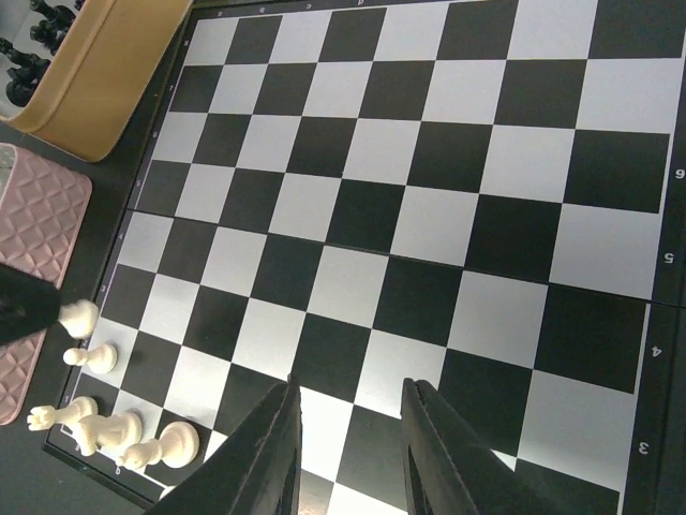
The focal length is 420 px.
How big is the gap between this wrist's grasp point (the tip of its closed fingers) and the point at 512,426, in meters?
0.09

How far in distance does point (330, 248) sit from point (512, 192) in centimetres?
8.1

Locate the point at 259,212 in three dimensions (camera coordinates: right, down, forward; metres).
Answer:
(-0.039, -0.023, 0.211)

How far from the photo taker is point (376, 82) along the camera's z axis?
0.20 meters

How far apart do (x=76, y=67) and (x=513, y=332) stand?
0.915 ft

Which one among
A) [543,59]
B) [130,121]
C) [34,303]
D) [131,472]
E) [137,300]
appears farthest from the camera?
[130,121]

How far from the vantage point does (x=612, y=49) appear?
168 mm

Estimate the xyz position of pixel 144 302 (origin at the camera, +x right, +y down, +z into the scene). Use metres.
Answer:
(-0.105, 0.023, 0.225)

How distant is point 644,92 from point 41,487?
14.16 inches

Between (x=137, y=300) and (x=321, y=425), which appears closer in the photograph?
(x=321, y=425)

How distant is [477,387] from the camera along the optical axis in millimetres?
157

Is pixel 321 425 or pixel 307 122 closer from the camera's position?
pixel 321 425

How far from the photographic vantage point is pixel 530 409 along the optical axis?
0.15 m

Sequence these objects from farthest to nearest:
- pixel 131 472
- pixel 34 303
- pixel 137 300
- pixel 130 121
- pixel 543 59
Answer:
1. pixel 130 121
2. pixel 137 300
3. pixel 131 472
4. pixel 543 59
5. pixel 34 303

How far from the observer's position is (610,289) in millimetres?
149

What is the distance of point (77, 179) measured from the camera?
0.28 meters

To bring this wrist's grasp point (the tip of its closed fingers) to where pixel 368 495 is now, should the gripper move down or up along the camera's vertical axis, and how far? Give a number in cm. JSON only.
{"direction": "down", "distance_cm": 5.8}

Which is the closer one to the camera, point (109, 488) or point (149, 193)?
point (109, 488)

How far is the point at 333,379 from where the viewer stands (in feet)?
0.58

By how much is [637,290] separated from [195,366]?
0.19 m

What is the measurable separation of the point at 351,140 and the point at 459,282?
0.282ft

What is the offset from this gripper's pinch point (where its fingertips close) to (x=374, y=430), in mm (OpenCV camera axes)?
(12, 35, 71)

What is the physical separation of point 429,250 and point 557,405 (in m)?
0.07

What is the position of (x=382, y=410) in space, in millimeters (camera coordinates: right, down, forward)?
(17, 60, 167)

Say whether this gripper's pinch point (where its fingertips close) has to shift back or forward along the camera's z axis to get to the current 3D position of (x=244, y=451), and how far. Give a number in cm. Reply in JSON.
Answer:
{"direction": "back", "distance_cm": 3.3}

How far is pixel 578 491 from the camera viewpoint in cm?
13.9

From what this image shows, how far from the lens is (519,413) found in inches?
5.90
